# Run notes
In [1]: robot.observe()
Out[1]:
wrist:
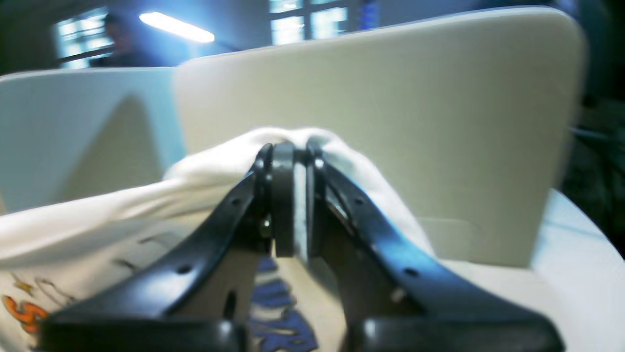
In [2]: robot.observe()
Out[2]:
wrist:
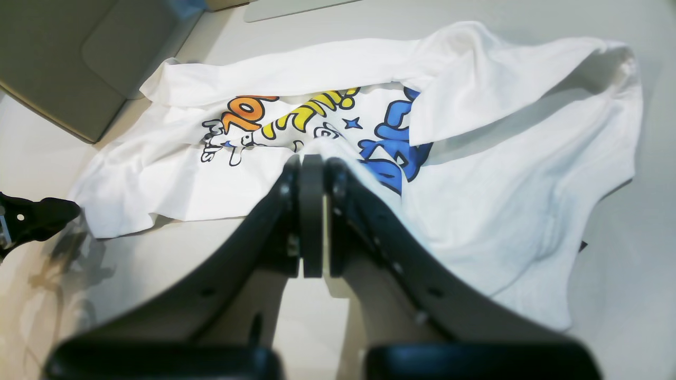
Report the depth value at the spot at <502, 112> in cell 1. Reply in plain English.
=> It's 402mm away.
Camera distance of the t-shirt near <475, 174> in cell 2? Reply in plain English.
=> Around 249mm.
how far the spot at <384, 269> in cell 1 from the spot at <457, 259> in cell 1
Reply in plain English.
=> They're about 563mm apart.
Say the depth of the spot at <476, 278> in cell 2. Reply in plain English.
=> The camera is 211mm from the spot at <476, 278> in cell 2.
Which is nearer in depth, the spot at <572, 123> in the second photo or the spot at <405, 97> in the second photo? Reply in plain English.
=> The spot at <572, 123> in the second photo.
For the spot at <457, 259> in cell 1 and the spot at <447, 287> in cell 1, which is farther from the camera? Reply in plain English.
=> The more distant is the spot at <457, 259> in cell 1.
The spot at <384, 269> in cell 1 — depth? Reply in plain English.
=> 59mm from the camera.
